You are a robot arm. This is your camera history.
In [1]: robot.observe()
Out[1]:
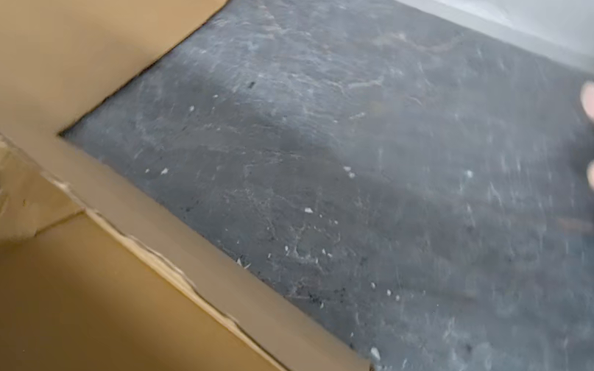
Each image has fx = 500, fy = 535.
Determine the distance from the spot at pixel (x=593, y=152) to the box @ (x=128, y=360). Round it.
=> 43cm
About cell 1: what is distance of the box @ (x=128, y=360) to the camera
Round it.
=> 36cm
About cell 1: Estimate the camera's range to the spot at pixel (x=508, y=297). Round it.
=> 41cm
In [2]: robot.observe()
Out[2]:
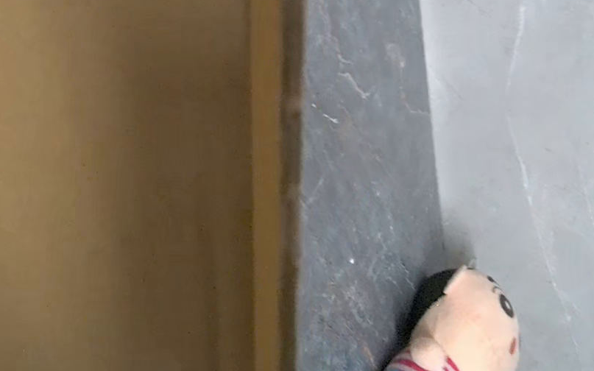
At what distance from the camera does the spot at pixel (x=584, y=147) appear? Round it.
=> 45cm
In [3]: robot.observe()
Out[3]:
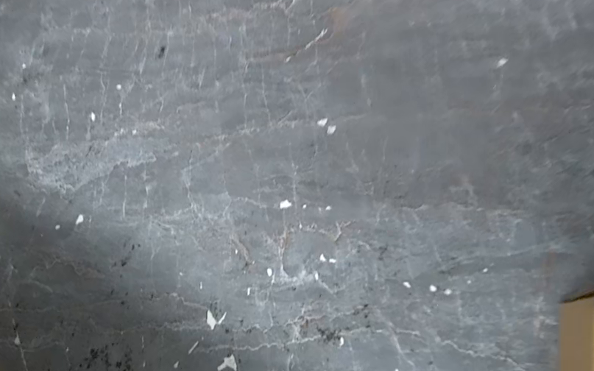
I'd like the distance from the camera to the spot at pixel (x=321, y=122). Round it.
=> 31cm
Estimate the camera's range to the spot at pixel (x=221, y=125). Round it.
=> 32cm
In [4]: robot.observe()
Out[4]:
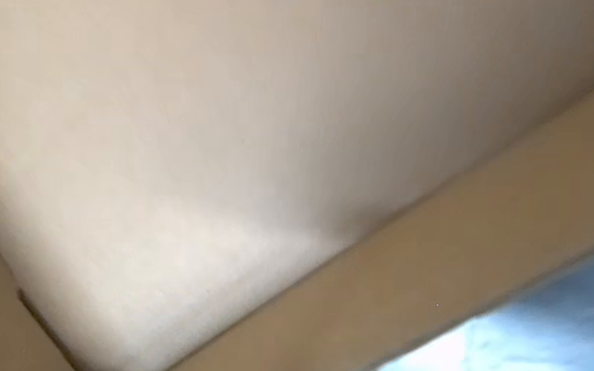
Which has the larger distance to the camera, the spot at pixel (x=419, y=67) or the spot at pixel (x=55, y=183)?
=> the spot at pixel (x=55, y=183)
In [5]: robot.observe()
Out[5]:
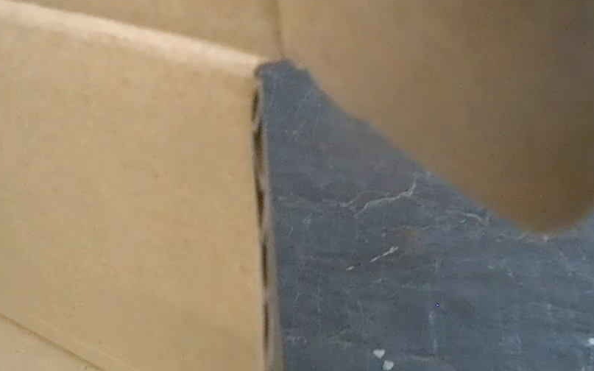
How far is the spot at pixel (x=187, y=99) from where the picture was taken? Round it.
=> 7cm
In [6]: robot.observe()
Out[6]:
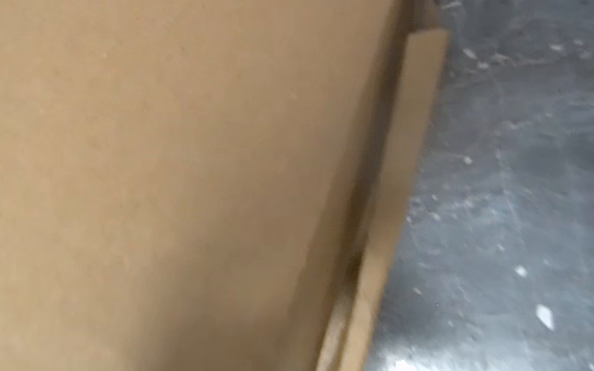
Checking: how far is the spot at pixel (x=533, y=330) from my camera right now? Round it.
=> 16cm
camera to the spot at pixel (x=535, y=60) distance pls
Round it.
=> 15cm
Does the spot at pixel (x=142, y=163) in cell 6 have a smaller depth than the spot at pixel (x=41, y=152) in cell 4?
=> yep
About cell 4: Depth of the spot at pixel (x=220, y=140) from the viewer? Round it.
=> 14cm
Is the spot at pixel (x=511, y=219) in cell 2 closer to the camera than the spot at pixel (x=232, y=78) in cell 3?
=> nope
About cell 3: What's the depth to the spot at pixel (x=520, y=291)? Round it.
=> 26cm
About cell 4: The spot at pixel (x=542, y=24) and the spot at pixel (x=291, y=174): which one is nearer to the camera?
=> the spot at pixel (x=542, y=24)
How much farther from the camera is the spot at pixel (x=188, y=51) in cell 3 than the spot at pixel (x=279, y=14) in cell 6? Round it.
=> 22cm
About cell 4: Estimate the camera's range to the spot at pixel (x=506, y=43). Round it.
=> 12cm
